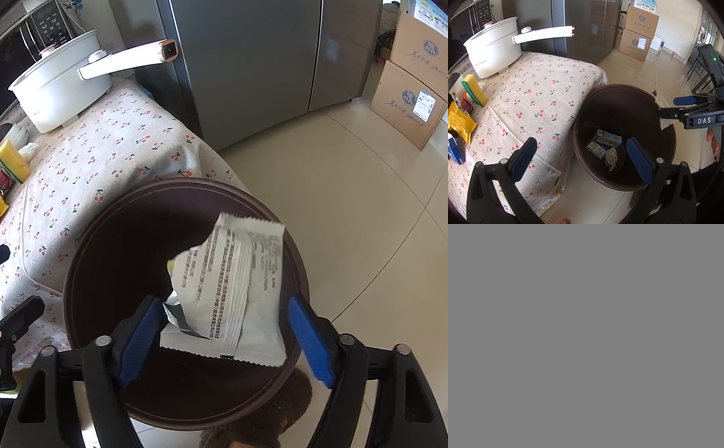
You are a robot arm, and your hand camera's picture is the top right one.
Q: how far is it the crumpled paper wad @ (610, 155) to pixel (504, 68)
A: Going straight from the crumpled paper wad @ (610, 155) to pixel (504, 68) covers 510 mm.
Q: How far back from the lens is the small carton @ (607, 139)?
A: The camera sees the small carton @ (607, 139) at a depth of 408 mm.
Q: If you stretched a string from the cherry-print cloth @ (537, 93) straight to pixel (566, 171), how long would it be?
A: Between the cherry-print cloth @ (537, 93) and pixel (566, 171), the distance is 234 mm.
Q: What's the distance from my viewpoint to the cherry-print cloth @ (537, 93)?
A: The depth of the cherry-print cloth @ (537, 93) is 209 mm.
